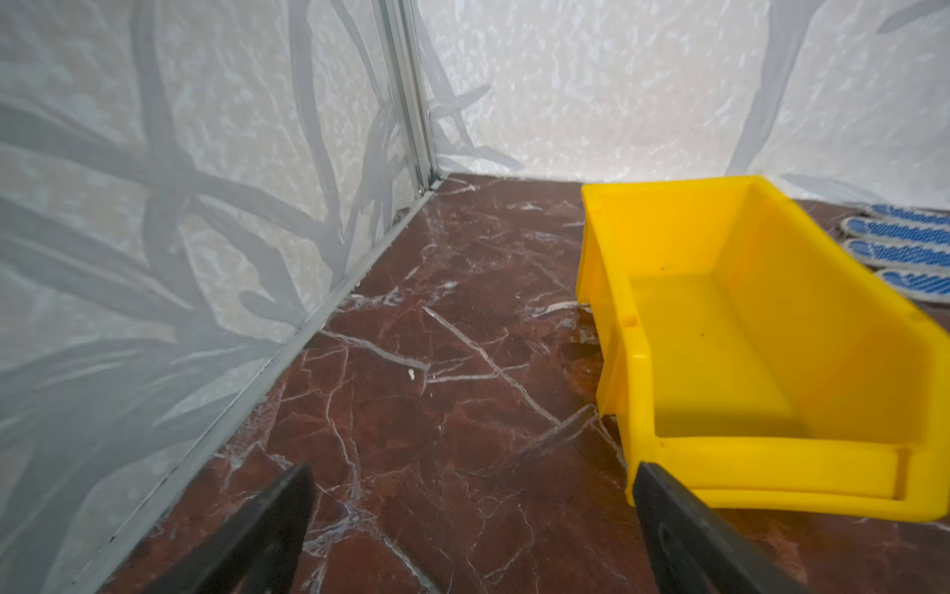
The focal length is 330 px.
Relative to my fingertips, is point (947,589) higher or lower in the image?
In the image, point (947,589) appears lower than the fingertips.
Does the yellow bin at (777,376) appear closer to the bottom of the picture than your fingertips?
No.
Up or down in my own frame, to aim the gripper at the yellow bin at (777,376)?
The gripper should go down.
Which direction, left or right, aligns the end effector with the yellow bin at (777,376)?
Right, judging by the image.
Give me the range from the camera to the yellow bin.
The yellow bin sits about 0.21m away.
